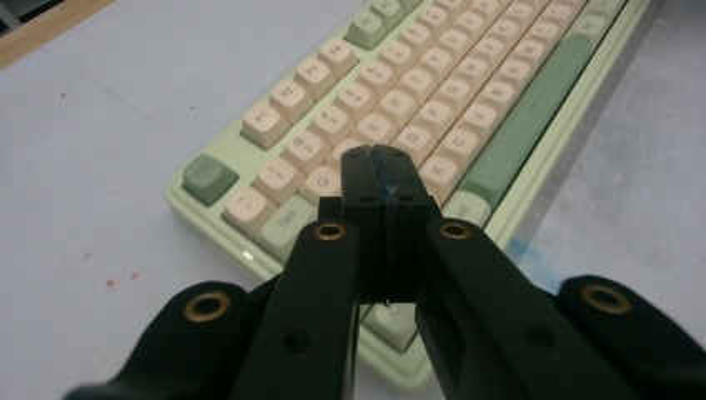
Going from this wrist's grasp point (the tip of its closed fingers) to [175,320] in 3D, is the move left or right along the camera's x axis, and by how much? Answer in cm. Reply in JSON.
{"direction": "left", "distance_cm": 3.3}

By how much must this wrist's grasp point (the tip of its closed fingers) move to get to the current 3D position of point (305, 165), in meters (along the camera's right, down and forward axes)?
(-0.026, -0.011, 0.055)

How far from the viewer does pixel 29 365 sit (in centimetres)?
16.1

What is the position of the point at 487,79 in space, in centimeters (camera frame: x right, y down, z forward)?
(7.0, -6.4, 18.9)

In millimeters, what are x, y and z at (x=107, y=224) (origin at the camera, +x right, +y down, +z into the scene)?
(-135, 13, 197)

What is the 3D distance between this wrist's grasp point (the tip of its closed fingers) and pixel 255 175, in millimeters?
78

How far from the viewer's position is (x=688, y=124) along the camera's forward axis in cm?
19.2

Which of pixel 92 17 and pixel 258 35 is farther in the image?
pixel 92 17

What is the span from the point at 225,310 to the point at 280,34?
257 millimetres

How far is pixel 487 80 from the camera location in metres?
0.190

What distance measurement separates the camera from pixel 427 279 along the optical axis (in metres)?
0.082

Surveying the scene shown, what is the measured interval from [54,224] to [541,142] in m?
0.261

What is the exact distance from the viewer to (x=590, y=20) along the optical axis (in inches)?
7.88

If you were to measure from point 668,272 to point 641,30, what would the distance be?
17.0 centimetres

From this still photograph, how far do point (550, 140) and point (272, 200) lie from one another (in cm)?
13.2

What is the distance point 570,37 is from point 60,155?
31.3 cm

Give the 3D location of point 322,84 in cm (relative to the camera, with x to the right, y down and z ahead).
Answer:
(-1.6, -6.0, 18.6)

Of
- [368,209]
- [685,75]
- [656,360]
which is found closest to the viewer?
[656,360]

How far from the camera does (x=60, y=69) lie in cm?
27.6

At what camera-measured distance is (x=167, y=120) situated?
235mm

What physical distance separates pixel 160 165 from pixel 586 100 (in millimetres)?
238

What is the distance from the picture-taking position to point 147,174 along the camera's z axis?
0.212 metres

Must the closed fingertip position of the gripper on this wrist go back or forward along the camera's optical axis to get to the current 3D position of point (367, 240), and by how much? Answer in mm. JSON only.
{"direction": "back", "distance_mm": 20}

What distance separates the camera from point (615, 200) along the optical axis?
0.173 m

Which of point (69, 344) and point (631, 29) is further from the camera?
point (631, 29)

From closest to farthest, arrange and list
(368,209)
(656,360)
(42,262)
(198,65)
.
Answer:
(656,360), (368,209), (42,262), (198,65)

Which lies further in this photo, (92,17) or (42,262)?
(92,17)
